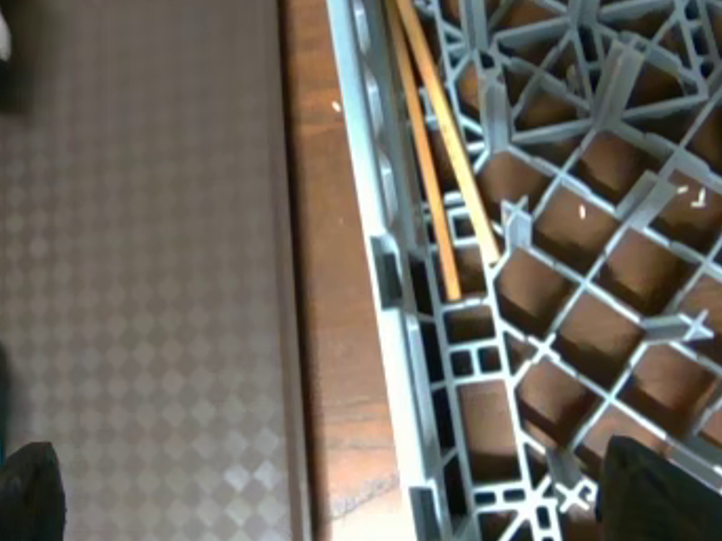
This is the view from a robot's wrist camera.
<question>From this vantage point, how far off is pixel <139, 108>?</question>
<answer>Its depth is about 41.0 cm.</answer>
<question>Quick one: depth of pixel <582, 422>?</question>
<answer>Somewhere near 33.1 cm.</answer>
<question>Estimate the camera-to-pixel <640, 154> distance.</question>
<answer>It's about 33.8 cm away.</answer>
